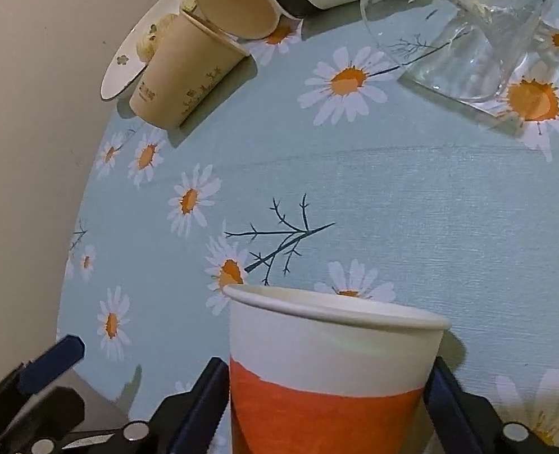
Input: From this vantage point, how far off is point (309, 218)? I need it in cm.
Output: ~17.6 cm
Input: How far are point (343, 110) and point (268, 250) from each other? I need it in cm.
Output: ~8.8 cm
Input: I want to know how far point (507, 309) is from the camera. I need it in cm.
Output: ~10.8 cm
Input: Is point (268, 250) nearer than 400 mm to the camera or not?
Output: yep
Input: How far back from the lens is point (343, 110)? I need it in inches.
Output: ~7.3 in
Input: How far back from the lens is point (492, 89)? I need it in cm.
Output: ~13.6 cm
